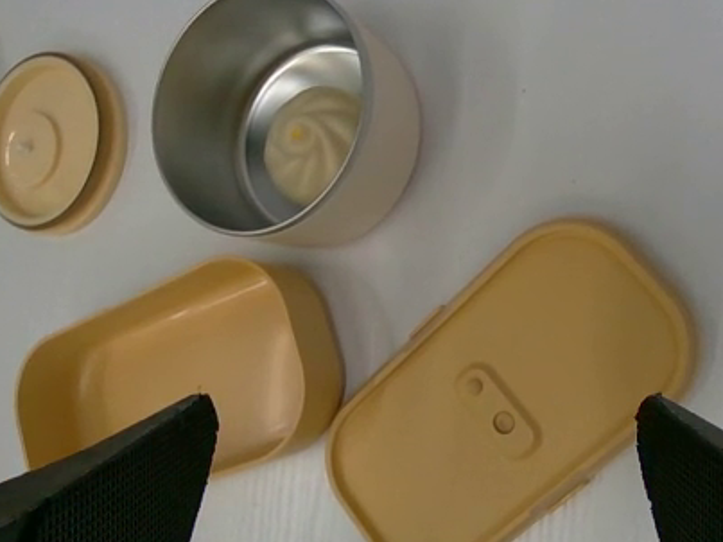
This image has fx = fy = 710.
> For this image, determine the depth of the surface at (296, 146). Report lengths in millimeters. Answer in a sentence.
From where the picture was taken, the surface at (296, 146) is about 333 mm away.
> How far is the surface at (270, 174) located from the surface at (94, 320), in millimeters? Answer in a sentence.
The direct distance between the surface at (270, 174) and the surface at (94, 320) works out to 132 mm.
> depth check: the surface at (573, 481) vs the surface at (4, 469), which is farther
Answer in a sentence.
Comparing the surface at (573, 481) with the surface at (4, 469), the object at greater depth is the surface at (4, 469).
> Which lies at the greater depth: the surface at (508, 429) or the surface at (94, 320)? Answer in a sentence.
Comparing the surface at (508, 429) with the surface at (94, 320), the object at greater depth is the surface at (94, 320).
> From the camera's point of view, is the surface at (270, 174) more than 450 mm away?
no
